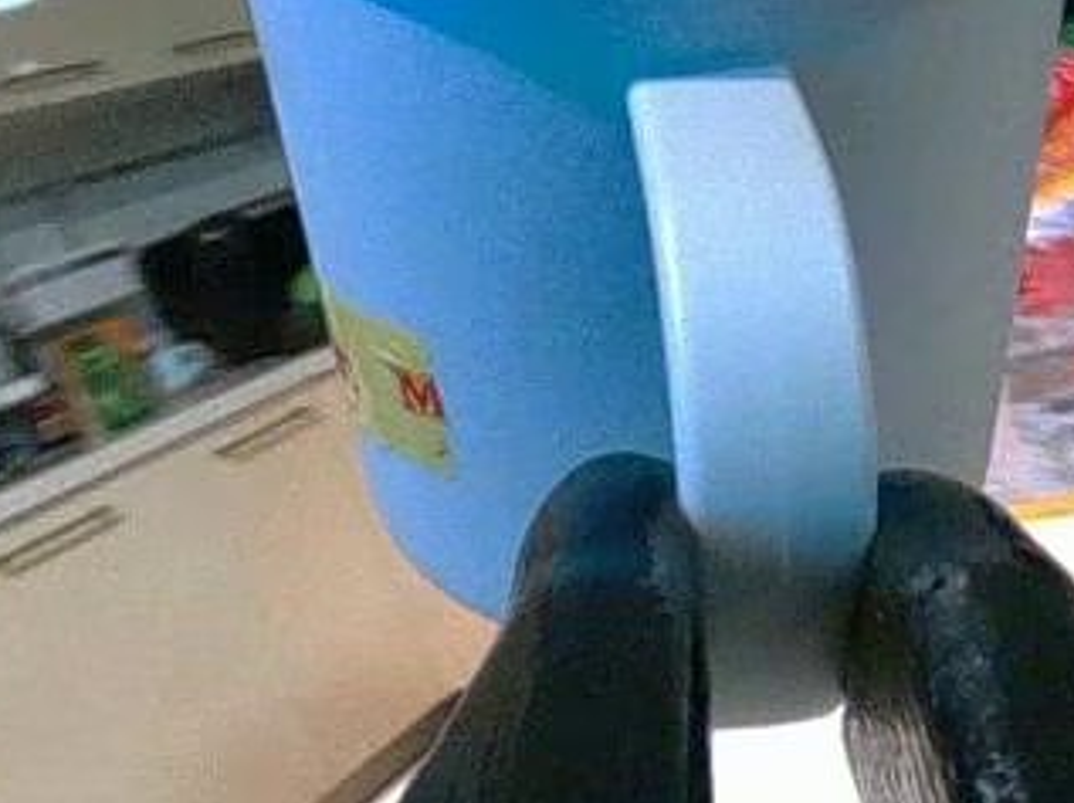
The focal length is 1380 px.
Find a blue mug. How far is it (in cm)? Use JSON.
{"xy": [652, 89], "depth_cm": 10.1}
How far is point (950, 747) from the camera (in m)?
0.07
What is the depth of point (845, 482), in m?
0.09
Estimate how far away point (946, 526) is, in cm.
8.4
